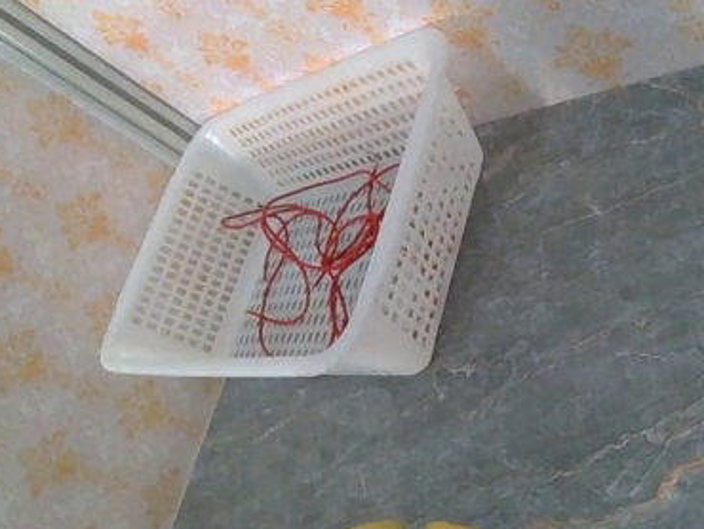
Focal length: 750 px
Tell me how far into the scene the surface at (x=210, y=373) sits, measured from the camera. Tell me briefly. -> 526mm from the camera.
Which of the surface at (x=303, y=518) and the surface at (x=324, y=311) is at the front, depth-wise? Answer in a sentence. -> Pretty sure it's the surface at (x=303, y=518).
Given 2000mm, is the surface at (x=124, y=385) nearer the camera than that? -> Yes.
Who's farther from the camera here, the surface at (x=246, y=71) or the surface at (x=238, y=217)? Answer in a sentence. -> The surface at (x=238, y=217) is the farther one.
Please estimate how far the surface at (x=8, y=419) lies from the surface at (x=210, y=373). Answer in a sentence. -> It comes to 246mm.
